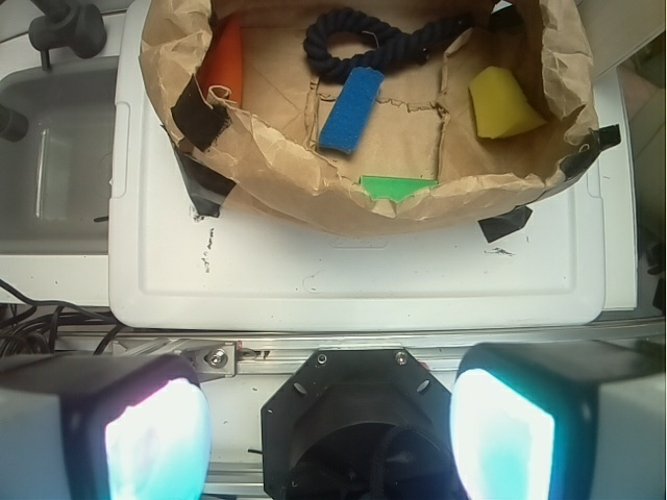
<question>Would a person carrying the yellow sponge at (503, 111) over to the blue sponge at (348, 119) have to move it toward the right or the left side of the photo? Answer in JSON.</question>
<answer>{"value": "left"}</answer>
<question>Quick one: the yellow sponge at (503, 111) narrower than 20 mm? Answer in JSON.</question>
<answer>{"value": false}</answer>
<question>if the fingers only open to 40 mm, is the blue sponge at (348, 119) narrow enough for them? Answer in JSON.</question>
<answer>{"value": true}</answer>
